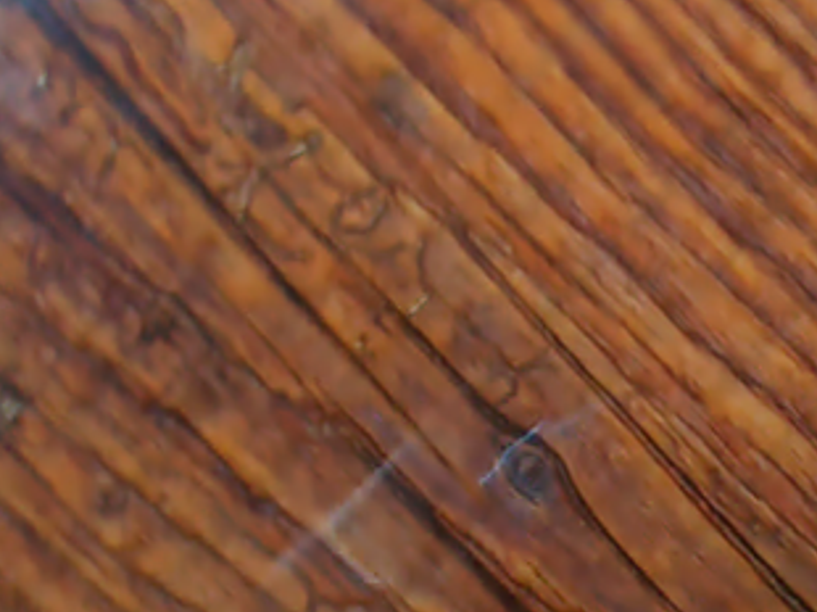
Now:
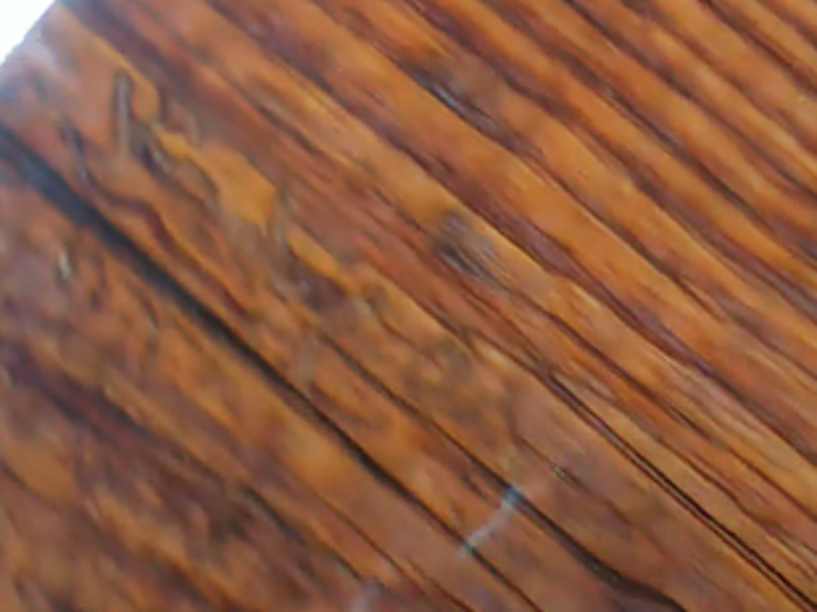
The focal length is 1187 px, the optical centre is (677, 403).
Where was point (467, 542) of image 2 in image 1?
[369, 370]
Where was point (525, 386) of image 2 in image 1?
[439, 238]
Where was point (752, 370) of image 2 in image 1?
[645, 248]
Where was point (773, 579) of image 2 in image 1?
[642, 437]
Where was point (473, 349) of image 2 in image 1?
[395, 199]
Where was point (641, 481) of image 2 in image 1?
[533, 335]
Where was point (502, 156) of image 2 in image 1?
[444, 27]
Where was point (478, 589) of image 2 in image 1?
[374, 414]
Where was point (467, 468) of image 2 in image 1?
[378, 305]
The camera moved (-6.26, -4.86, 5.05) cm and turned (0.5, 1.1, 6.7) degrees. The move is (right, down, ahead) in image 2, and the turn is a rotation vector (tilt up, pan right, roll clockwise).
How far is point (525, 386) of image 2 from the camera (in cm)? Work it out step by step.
Match in image 1: (439, 238)
Lens distortion: small
Without the rotation = (439, 238) rotated by (-0.5, -1.1, -6.7) degrees = (398, 278)
Parallax in x = 398 − 525 = -127 px
Pixels from centre = 398 − 677 = -279 px
Depth = (focal length × move right − pixels from centre × move ahead) / parallax = (1187 × (-6.26) − (-279) × 5.05) / (-127) = (-7430.62 − (-1408.95)) / (-127) = -6021.67 / (-127) = 47.4 cm
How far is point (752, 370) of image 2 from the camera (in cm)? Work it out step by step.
Match in image 1: (645, 248)
Lens distortion: small
Without the rotation = (645, 248) rotated by (-0.5, -1.1, -6.7) degrees = (605, 264)
Parallax in x = 605 − 752 = -147 px
Pixels from centre = 605 − 677 = -72 px
Depth = (focal length × move right − pixels from centre × move ahead) / parallax = (1187 × (-6.26) − (-72) × 5.05) / (-147) = (-7430.62 − (-363.6)) / (-147) = -7067.02 / (-147) = 48.1 cm
